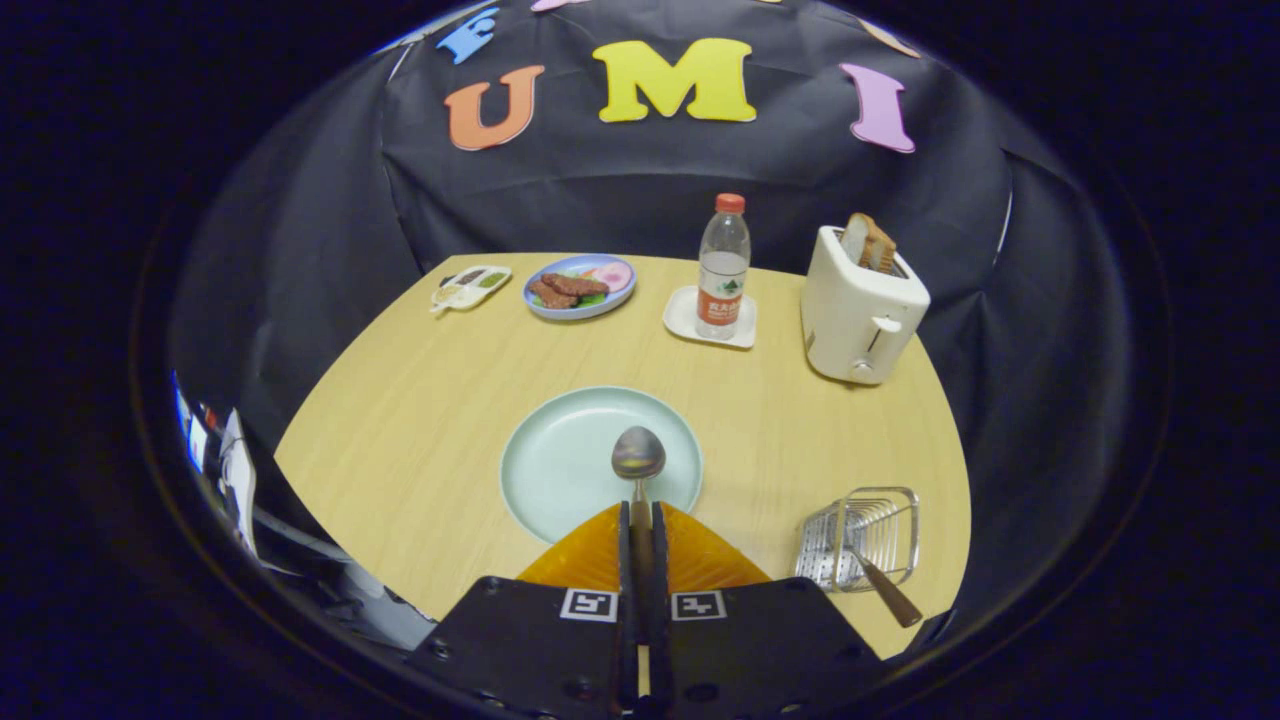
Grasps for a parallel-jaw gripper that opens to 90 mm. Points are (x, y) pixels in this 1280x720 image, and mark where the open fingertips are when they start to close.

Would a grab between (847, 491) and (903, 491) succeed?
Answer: Yes

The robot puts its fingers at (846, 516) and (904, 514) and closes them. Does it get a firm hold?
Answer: No

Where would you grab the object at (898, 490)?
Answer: [[847, 487], [904, 493]]

